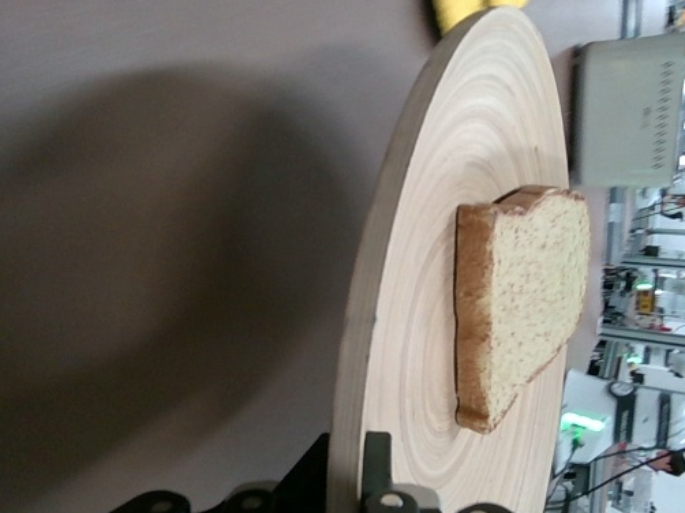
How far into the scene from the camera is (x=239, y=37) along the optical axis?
0.23 meters

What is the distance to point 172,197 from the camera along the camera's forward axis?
0.692 ft

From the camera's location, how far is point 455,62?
17.7cm

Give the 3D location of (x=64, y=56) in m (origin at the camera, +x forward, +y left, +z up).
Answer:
(0.173, 0.086, 0.062)

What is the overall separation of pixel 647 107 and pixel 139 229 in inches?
35.23

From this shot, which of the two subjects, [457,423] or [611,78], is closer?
[457,423]

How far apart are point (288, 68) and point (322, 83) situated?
0.096ft

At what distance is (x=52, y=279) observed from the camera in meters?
0.17

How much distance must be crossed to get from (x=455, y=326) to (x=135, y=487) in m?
0.15

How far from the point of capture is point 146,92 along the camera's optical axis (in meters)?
0.20

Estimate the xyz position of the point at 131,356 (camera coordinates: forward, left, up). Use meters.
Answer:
(0.200, 0.078, -0.037)

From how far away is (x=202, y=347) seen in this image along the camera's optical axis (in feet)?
0.75

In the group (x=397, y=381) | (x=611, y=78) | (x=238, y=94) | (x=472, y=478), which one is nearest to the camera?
(x=397, y=381)

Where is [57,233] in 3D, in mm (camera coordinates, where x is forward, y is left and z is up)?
(174, 90, 7)

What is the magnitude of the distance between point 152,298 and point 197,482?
86 millimetres

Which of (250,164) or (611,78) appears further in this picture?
(611,78)

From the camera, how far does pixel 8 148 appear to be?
0.529 ft

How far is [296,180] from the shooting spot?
0.28 meters

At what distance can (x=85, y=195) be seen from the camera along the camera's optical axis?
18.1 cm

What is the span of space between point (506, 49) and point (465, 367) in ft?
0.46

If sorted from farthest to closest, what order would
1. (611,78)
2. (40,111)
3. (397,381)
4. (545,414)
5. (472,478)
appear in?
(611,78), (545,414), (472,478), (397,381), (40,111)

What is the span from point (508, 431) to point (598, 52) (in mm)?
794

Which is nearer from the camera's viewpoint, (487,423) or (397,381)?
(397,381)
